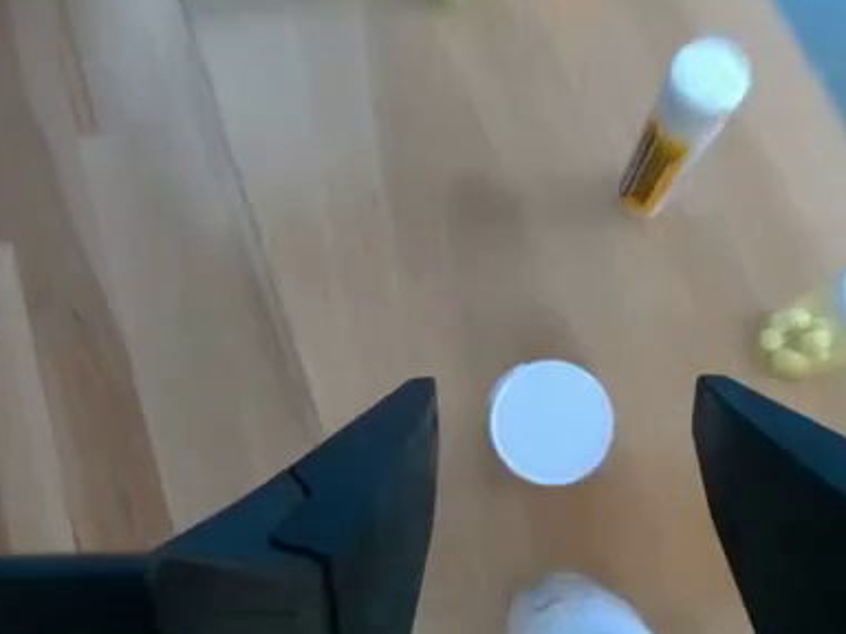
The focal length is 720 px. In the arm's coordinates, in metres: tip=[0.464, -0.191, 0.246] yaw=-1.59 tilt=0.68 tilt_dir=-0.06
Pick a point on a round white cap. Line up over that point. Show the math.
Round white cap: at (549, 421)
Going straight down, the gripper lands at: (551, 438)
Gap right in the image ≈ 0.000 m
Gap up in the image ≈ 0.003 m
Image right, in the arm's axes = (cos(yaw), sin(yaw)) = (cos(-1.59), sin(-1.59)) = (-0.019, -1.000)
Image up, in the arm's axes = (-sin(yaw), cos(yaw)) = (1.000, -0.019)
Move = gap right * image right + gap up * image up = 0.000 * (-0.019, -1.000) + 0.003 * (1.000, -0.019) = (0.003, 0.000) m
Target = tip + move = (0.464, -0.191) + (0.003, 0.000) = (0.467, -0.191) m
Distance to move = sqrt(0.003^2 + 0.000^2) = 0.003 m
Already lined up (within 0.02 m)? 0.003 < 0.02, so yes
